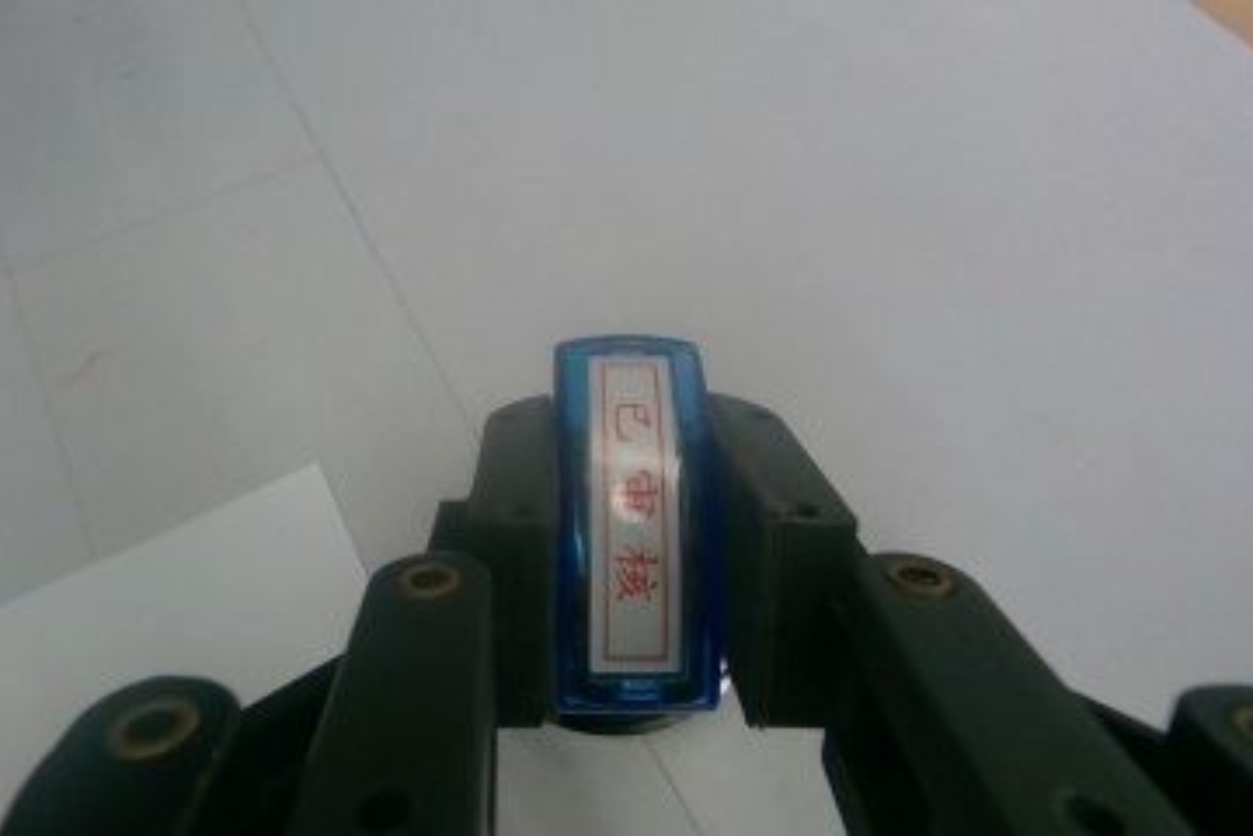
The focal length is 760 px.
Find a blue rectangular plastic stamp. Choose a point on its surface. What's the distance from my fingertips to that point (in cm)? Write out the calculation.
Where the fingertips would meet: at (618, 461), depth ≈ 11.2 cm
Blue rectangular plastic stamp: at (638, 506), depth ≈ 9.1 cm
Forward = object depth − fingertip depth = 9.1 − 11.2 = -2.1 cm
Right of the fingertips ≈ 0.1 cm
Down from the fingertips ≈ 0.4 cm
Straight-line distance = √(forward² + right² + down²) = √((-2.1)² + 0.1² + 0.4²) = 2.1 cm
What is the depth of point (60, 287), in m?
0.21
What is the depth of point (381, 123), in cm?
23.4
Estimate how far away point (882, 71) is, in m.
0.25
